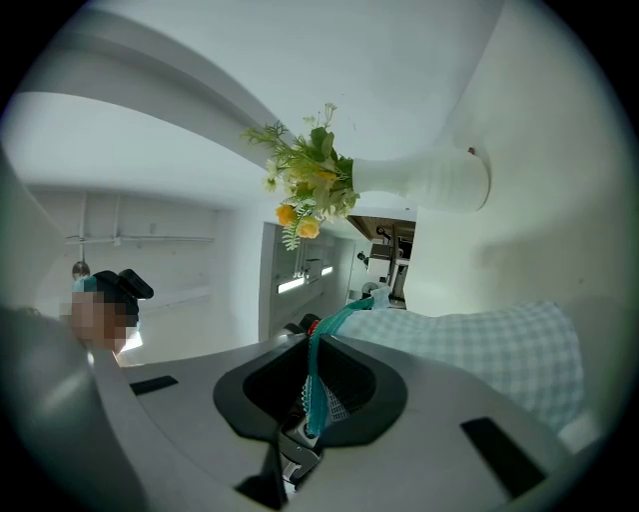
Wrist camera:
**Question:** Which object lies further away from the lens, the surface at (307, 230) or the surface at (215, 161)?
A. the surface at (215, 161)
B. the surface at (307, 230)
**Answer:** A

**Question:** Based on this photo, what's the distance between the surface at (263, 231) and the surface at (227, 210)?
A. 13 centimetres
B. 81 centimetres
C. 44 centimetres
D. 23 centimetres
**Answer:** B

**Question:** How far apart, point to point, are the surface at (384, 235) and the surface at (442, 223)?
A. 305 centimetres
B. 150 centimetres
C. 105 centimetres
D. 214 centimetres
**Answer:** A

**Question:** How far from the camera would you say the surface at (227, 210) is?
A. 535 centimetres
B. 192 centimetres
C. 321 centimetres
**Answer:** B

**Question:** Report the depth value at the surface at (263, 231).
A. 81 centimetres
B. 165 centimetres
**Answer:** B

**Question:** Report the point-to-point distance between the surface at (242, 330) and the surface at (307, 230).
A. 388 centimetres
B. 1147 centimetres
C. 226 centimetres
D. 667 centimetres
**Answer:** C

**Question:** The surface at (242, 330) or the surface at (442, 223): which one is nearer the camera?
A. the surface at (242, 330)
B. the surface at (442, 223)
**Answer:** B

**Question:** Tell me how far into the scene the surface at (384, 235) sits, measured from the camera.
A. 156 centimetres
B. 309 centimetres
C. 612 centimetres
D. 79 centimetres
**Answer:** B

